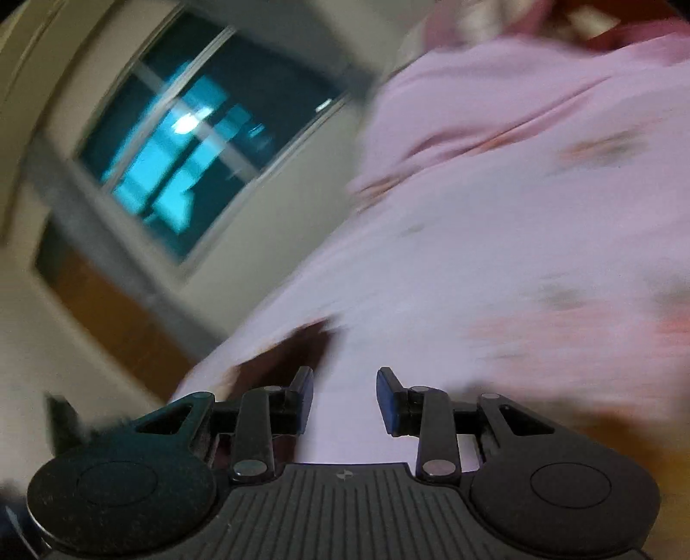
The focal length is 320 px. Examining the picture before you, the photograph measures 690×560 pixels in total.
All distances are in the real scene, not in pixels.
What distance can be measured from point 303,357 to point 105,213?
7.529ft

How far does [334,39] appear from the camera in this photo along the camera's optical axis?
1342mm

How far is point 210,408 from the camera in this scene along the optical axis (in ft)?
0.27

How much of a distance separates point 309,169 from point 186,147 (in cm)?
86.2

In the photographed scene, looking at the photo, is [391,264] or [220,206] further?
[220,206]

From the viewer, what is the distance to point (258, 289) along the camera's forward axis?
2.05 metres

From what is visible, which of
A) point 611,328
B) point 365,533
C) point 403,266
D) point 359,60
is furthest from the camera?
point 359,60

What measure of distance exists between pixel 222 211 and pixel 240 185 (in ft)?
0.69

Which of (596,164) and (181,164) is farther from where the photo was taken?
(181,164)

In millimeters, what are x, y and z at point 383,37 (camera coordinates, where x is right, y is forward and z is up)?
(221, 1385, 1494)

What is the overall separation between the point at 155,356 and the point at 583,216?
2778 mm

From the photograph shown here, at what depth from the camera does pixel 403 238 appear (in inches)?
20.10

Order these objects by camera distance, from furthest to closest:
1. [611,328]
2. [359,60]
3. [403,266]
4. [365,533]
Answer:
1. [359,60]
2. [403,266]
3. [611,328]
4. [365,533]

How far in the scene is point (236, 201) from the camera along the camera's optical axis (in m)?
1.85

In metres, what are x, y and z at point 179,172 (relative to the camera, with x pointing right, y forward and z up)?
(-1.104, 1.829, 0.845)

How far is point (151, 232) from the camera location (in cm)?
198.2

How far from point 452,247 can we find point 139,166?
2301mm

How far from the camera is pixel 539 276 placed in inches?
9.04

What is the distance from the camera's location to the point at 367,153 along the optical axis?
0.75 m

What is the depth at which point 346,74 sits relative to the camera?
142.0cm

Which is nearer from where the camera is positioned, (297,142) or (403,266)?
(403,266)

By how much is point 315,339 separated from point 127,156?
2.25 meters

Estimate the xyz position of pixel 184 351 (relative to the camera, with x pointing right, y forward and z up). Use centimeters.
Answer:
(-123.0, 224.3, -41.0)
